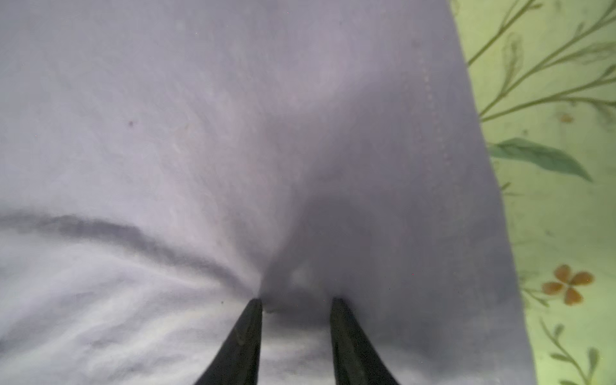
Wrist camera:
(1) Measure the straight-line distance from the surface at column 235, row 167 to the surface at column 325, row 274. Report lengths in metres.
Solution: 0.057 m
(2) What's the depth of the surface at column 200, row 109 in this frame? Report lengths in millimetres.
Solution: 84 mm
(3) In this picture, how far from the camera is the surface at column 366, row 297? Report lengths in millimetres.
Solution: 95 mm
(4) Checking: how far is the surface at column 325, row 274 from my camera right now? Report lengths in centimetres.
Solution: 9.5 cm
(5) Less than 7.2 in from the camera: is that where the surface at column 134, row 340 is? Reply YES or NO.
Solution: YES
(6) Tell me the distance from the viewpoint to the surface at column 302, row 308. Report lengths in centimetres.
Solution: 9.8 cm
